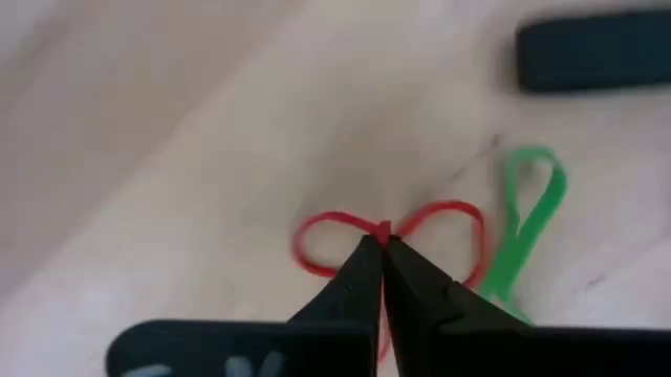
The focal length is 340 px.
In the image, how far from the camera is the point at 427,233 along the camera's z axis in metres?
0.119

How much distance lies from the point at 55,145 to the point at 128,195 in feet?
0.098

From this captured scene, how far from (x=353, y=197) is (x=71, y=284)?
112 millimetres

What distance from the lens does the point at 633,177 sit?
0.370ft

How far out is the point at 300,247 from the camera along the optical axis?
12.1cm

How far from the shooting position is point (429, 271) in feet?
0.255

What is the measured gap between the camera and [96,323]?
0.130m

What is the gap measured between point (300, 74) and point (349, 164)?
0.033 meters

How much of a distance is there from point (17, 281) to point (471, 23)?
7.31 inches

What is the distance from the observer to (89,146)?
11.6 centimetres

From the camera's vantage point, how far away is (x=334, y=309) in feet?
0.200

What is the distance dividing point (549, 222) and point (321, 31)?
10.0 cm

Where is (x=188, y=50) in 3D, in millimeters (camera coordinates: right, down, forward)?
(-49, -46, 109)

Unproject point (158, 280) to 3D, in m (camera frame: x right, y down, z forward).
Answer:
(-0.067, 0.033, 0.126)

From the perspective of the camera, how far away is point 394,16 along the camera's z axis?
105 mm

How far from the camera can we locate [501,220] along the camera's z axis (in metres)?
0.117

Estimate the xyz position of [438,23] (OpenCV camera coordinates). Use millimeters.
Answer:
(31, -53, 105)

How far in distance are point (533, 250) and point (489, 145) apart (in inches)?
1.64
